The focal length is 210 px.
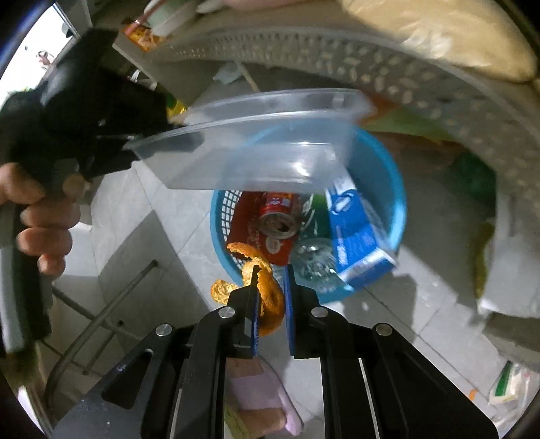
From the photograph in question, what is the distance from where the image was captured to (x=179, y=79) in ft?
2.174

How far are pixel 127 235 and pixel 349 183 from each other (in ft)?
2.937

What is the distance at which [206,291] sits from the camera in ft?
1.736

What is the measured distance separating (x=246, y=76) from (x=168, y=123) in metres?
0.254

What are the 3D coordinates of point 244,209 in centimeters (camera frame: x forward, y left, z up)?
(28.8, 4.4, 1.8)

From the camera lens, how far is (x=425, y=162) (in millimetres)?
370

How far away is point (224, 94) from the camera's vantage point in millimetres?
712

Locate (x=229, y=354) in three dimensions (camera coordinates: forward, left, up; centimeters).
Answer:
(6.4, 1.7, -4.8)

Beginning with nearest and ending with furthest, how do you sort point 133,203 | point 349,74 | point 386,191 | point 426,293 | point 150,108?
point 150,108 → point 349,74 → point 386,191 → point 426,293 → point 133,203

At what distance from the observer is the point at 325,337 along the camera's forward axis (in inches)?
2.55

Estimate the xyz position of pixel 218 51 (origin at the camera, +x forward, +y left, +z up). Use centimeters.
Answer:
(25.1, 9.5, 28.6)

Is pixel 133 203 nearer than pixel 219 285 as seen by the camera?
No

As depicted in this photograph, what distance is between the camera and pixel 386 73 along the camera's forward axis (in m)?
0.115

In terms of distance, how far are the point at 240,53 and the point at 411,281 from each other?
0.518 metres

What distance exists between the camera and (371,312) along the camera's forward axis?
378 mm

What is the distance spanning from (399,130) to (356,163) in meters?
0.148

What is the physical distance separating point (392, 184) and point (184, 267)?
1.887ft

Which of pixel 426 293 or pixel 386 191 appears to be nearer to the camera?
pixel 386 191

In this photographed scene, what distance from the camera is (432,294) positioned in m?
0.335

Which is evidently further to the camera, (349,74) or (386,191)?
(386,191)

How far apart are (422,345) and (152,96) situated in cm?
58.0

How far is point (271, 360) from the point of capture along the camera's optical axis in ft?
1.387

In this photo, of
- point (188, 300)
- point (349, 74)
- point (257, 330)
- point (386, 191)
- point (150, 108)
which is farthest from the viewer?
point (188, 300)
